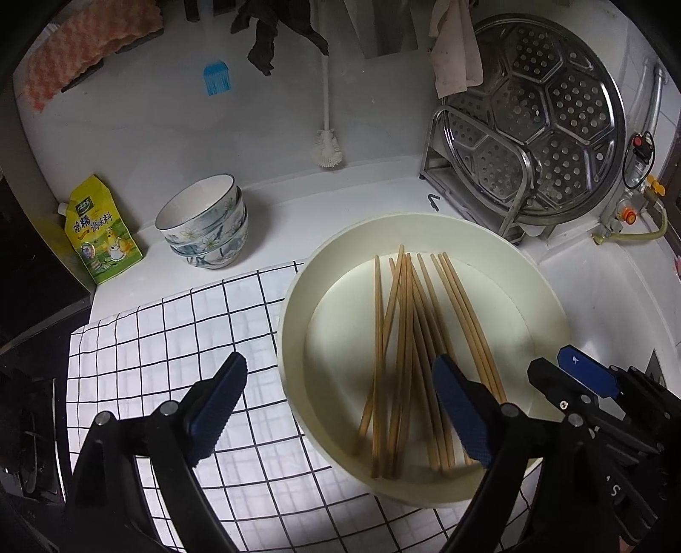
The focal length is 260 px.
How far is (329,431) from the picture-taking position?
0.672ft

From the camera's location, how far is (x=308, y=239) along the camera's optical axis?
0.377 meters

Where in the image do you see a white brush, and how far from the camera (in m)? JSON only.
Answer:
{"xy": [328, 145], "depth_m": 0.363}

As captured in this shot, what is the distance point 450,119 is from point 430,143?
69 millimetres

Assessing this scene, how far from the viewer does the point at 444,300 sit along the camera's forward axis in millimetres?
282

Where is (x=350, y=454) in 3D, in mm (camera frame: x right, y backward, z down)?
(10, -191, 147)

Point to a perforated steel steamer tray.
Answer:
(541,123)

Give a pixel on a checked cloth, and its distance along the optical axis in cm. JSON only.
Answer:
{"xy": [170, 340], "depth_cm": 27.4}

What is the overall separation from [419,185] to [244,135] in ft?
1.072

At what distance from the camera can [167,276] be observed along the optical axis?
0.340 m

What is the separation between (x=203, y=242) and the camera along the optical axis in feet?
0.889

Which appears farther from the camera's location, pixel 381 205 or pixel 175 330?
pixel 381 205

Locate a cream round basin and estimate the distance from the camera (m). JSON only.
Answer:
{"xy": [294, 298], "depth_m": 0.226}

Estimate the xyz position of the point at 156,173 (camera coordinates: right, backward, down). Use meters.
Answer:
(-0.281, -0.300, -0.172)

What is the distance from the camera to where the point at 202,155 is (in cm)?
31.6

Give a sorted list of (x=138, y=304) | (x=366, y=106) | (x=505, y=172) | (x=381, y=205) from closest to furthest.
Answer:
(x=505, y=172), (x=138, y=304), (x=366, y=106), (x=381, y=205)

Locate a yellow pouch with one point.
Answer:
(98, 230)

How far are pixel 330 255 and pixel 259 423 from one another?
0.617 ft

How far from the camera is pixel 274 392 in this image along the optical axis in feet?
0.817

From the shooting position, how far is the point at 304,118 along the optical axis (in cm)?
33.1

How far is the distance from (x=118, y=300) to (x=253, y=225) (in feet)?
0.881

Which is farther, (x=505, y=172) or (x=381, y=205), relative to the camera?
(x=381, y=205)
